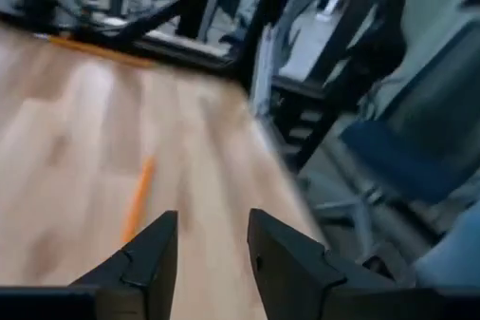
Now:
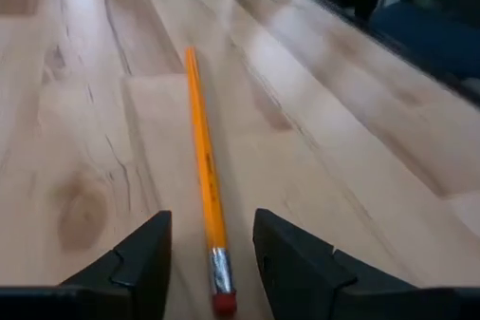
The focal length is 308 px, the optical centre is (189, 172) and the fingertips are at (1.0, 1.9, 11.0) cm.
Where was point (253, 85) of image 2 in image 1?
[182, 196]
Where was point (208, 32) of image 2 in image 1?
[170, 146]
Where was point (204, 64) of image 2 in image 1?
[156, 172]
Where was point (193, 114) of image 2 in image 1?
[134, 206]
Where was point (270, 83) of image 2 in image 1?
[194, 195]
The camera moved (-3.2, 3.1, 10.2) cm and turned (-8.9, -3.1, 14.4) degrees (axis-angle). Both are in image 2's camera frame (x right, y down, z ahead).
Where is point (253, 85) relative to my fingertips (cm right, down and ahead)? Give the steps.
Match in image 1: (182, 196)
Lens distortion: small
With the camera's turn undone = (182, 196) rotated by (8.9, 3.1, -14.4) degrees = (199, 147)
Disparity in y = 147 - 85 = 62 px
Pixels from centre = 147 - 172 = -25 px
Depth = (focal length * move down - pixels from centre * move ahead) / disparity = (308 * 3.1 - (-25) * 10.2) / 62 = (954.8 - (-255)) / 62 = 1209.8 / 62 = 19.5 cm
Right of the camera = (x - centre x) * depth / focal length = (253 - 189) * 19.5 / 308 = 4.1 cm
Down from the camera = (y - centre y) * depth / focal length = (85 - 172) * 19.5 / 308 = -5.5 cm
Offset = (right, down, depth) - fingertips = (4.1, -5.5, 19.5) - (1.0, 1.9, 11.0) = (3.1, -7.4, 8.5) cm
Is that point where the fingertips would close? no
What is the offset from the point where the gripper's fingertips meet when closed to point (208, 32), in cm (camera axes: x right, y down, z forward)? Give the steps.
Match in image 1: (170, 146)
Lens distortion: small
With the camera's turn undone = (170, 146) rotated by (8.9, 3.1, -14.4) degrees = (174, 101)
Disparity in y = 101 - 32 = 69 px
Pixels from centre = 101 - 172 = -71 px
Depth = (focal length * move down - pixels from centre * move ahead) / disparity = (308 * 3.1 - (-71) * 10.2) / 69 = (954.8 - (-724.2)) / 69 = 1679 / 69 = 24.3 cm
Right of the camera = (x - centre x) * depth / focal length = (208 - 189) * 24.3 / 308 = 1.5 cm
Down from the camera = (y - centre y) * depth / focal length = (32 - 172) * 24.3 / 308 = -11.0 cm
Offset = (right, down, depth) - fingertips = (1.5, -11.0, 24.3) - (1.0, 1.9, 11.0) = (0.5, -12.9, 13.3) cm
Is that point where the fingertips would close? no
